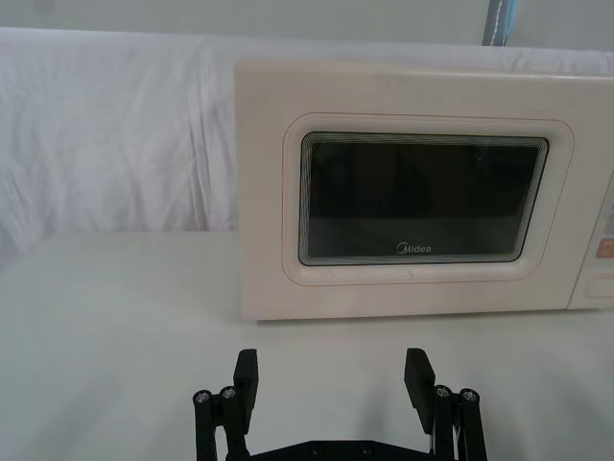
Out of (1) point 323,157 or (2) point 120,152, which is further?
(2) point 120,152

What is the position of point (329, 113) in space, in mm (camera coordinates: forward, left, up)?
(308, -16, 96)

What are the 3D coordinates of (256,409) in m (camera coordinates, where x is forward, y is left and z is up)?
(0.300, 0.042, -0.141)

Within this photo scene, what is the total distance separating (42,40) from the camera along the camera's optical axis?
1.900 ft

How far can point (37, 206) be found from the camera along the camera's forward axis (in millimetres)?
658

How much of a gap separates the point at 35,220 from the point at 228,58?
444mm

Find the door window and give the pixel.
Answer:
(422,200)

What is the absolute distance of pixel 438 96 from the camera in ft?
1.028

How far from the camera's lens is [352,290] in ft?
1.235

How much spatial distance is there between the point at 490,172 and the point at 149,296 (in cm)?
39.3

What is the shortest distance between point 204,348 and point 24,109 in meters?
0.526

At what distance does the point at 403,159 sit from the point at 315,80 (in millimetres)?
104

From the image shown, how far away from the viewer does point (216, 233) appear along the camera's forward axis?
24.76 inches

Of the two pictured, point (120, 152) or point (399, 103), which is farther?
point (120, 152)

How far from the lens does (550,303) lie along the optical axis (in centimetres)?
41.2

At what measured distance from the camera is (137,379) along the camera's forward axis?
0.329 m

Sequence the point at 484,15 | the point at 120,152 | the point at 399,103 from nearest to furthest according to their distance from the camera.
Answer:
the point at 399,103 < the point at 120,152 < the point at 484,15

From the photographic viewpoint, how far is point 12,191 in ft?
2.117
